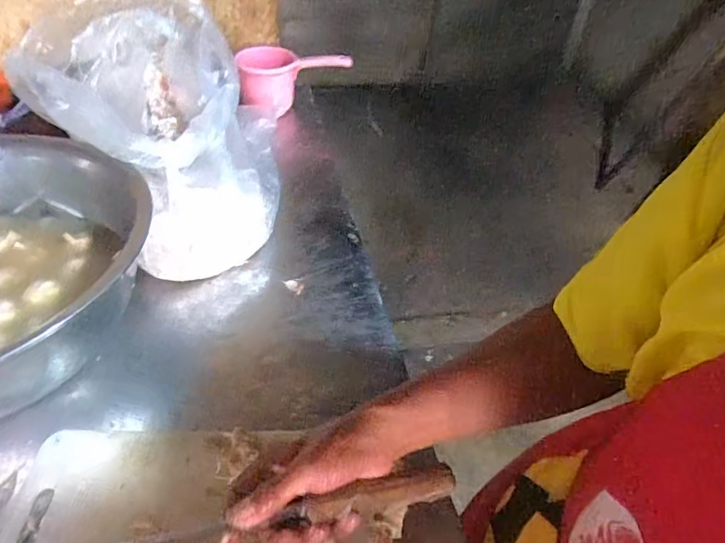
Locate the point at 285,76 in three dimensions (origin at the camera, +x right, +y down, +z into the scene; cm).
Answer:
(-16.9, -42.3, 101.4)

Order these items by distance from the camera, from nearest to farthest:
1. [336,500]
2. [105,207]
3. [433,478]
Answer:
[336,500] → [433,478] → [105,207]

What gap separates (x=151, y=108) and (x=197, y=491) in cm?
57.7

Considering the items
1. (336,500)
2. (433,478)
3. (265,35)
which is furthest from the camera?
(265,35)

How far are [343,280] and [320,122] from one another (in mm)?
637

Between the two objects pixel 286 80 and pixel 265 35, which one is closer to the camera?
pixel 286 80

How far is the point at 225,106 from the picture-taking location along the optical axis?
73.6 centimetres

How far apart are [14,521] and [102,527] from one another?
9.0 cm

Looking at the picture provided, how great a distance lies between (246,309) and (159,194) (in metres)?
0.198

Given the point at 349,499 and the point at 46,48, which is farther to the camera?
the point at 46,48

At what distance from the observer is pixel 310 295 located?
0.695 metres

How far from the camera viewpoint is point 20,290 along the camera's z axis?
0.580 m

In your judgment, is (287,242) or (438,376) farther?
(287,242)

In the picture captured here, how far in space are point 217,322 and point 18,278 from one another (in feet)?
0.841

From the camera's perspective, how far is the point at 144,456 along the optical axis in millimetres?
487

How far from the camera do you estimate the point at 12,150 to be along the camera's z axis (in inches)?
24.90

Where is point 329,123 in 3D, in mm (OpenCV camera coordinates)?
(-87, -388, 1228)

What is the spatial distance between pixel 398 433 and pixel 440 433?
0.038 m

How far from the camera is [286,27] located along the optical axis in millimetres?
2178

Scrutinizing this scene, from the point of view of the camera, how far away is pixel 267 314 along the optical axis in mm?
659

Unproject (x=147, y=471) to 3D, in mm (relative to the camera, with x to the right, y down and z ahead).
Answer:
(-219, 203, 476)

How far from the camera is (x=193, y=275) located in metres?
0.687

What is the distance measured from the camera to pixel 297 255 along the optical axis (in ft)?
2.482
